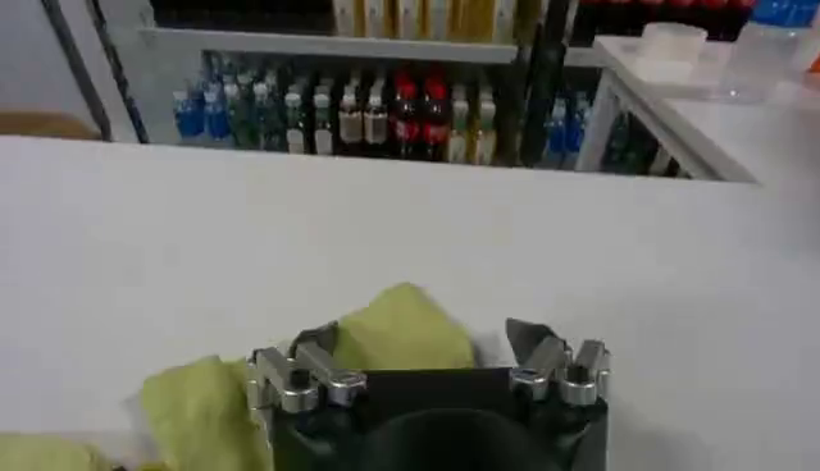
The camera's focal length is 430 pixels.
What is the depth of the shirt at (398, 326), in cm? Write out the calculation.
Physical size ≈ 6.8 cm
Endpoints: (338, 326), (463, 326)
Apparent size = 463 − 338 = 125 px
Depth = focal length × physical size ÷ apparent size = 430 × 6.8 ÷ 125 = 23.4 cm
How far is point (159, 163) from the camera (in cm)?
36.0
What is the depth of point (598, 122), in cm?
88.2
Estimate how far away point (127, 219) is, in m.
0.300
